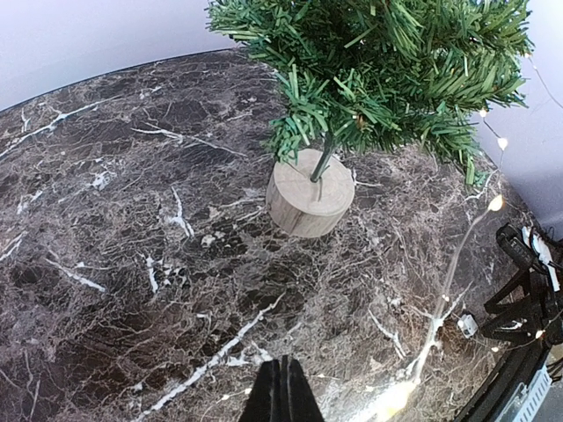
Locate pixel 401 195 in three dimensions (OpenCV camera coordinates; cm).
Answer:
(18.5, -2.4, 41.3)

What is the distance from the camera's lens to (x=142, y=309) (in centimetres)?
26.5

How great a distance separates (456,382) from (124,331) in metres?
0.374

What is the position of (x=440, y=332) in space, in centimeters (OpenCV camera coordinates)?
(20.1, 14.6, 30.8)

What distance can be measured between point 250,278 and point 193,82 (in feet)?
1.119

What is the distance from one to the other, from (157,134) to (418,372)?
442 mm

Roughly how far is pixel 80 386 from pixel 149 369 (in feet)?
0.241

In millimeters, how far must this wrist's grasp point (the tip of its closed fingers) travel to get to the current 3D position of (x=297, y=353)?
200

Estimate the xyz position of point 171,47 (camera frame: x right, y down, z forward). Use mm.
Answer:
(-200, -321, 503)

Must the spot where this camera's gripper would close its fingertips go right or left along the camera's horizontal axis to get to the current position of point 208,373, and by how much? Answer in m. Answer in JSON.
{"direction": "left", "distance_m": 0.063}

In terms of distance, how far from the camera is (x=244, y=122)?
1.398ft

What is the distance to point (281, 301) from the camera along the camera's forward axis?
0.299 metres

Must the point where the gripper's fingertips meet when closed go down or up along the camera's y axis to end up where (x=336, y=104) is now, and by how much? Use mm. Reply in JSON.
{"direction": "up", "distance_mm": 110}

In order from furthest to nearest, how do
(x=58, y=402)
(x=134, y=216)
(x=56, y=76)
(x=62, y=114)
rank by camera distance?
(x=56, y=76) → (x=62, y=114) → (x=134, y=216) → (x=58, y=402)

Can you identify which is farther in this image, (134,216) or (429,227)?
(429,227)

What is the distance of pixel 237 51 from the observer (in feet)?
1.769

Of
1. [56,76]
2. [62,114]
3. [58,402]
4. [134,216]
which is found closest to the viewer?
[58,402]

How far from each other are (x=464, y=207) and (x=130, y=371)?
517 millimetres

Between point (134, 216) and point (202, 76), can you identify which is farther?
point (202, 76)

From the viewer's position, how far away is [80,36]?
1.242 ft

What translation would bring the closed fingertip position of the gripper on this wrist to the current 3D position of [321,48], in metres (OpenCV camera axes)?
(0.026, -0.151, 0.068)

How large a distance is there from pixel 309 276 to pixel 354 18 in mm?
253

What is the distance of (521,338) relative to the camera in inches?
9.63

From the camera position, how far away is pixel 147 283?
279mm

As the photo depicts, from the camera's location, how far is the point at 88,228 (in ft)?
0.966

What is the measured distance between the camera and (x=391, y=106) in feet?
0.574

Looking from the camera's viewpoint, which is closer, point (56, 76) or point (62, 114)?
point (62, 114)
